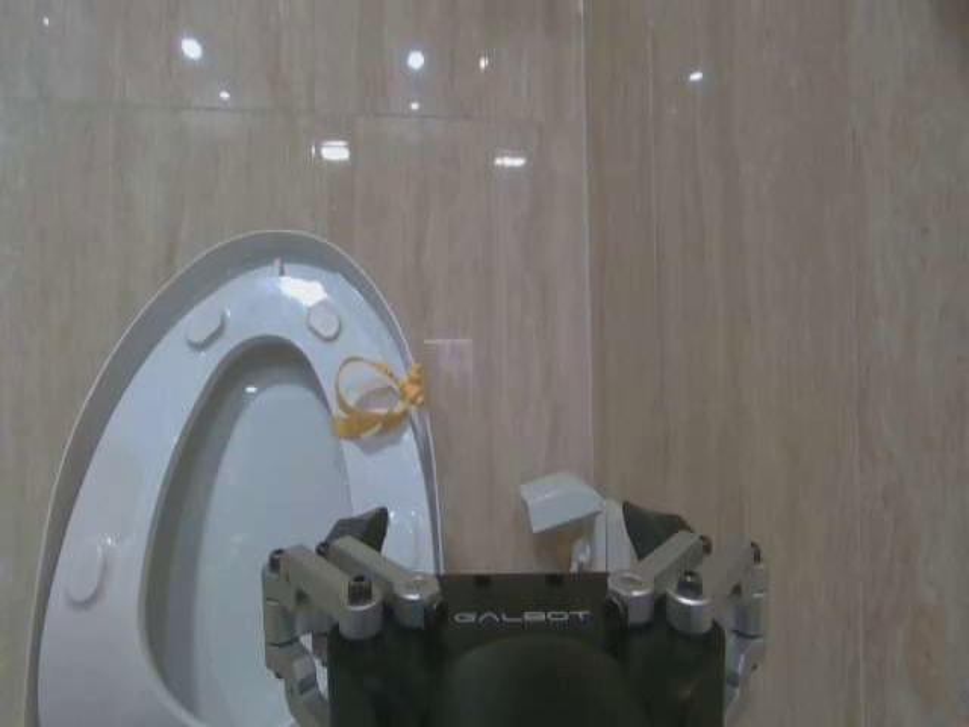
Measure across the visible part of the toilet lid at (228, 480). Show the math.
True size ~ 36.8 cm
Endpoints: (58, 480), (433, 480)
Size in the image = 433 - 58 = 375 px
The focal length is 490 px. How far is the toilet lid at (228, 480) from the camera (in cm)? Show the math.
Distance from the camera = focal length * true size / size in the image = 490 * 36.8 / 375 = 48.1 cm
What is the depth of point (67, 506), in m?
0.475
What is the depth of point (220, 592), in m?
0.519
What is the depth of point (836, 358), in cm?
39.9
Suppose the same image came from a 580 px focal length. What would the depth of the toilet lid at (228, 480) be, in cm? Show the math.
Distance from the camera = focal length * true size / size in the image = 580 * 36.8 / 375 = 56.9 cm
